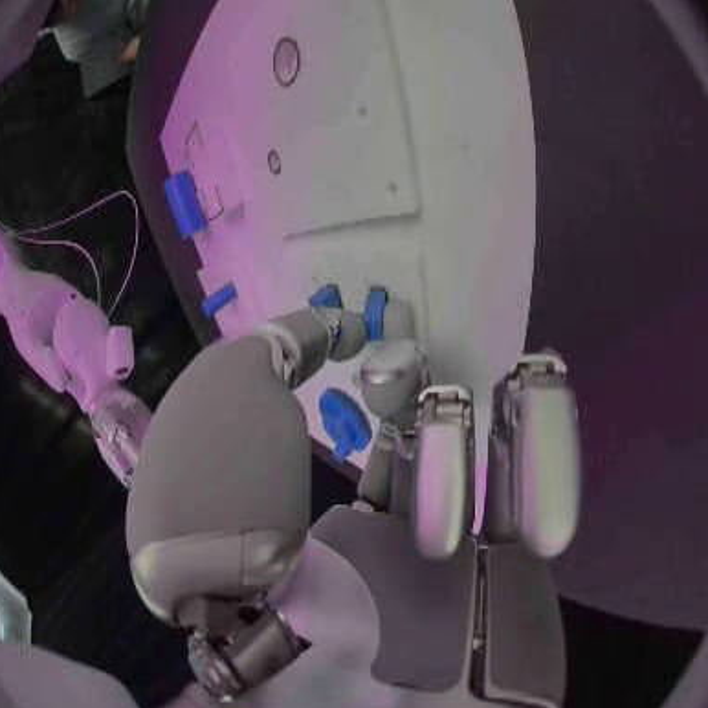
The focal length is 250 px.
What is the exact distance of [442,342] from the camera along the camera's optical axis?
135 mm

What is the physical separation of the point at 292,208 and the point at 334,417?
16.1 cm

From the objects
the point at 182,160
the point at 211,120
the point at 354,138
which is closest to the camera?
the point at 354,138

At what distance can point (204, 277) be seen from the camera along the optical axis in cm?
31.8

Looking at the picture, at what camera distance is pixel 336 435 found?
10.01 inches

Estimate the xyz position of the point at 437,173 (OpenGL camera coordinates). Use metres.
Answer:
(0.037, 0.064, -0.096)

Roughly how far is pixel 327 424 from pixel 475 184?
21.7cm

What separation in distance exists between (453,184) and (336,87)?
67mm

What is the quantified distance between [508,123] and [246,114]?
0.514ft

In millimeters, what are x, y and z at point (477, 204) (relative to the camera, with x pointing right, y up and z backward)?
(53, 51, -92)

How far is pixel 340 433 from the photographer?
25.1 centimetres

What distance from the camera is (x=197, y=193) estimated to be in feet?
0.70

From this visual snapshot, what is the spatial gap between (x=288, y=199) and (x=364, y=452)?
0.713ft

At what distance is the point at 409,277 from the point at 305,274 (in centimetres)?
8.4

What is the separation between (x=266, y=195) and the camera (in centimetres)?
15.9

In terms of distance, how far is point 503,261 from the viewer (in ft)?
0.32

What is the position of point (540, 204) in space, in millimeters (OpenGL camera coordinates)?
(75, 49, -77)

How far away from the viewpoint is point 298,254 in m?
0.17

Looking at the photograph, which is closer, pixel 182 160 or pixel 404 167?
pixel 404 167

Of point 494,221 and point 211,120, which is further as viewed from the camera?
point 211,120

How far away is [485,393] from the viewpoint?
132 millimetres

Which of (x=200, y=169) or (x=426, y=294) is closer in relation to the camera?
(x=426, y=294)

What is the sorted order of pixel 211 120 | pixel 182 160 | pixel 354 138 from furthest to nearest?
pixel 182 160 > pixel 211 120 > pixel 354 138
